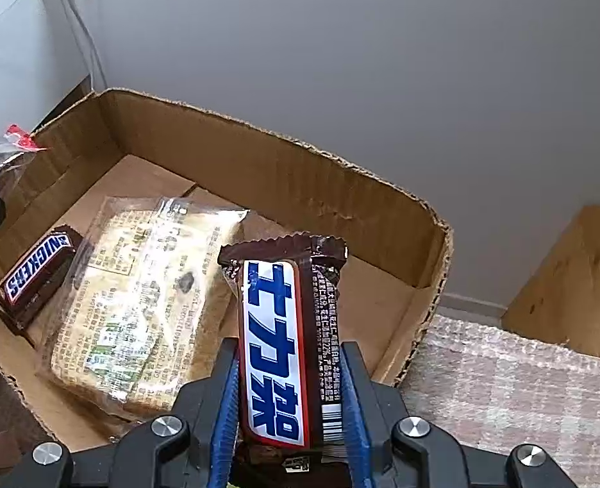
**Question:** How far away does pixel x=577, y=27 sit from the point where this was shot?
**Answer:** 14.2 in.

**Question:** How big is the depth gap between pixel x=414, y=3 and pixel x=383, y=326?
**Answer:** 8.9 in.

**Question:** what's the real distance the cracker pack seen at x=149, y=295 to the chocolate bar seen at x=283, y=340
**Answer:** 3.9 in.

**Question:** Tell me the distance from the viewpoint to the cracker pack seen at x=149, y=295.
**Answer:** 6.9 in.

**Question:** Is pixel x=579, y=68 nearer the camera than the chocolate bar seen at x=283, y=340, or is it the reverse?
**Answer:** The chocolate bar seen at x=283, y=340.

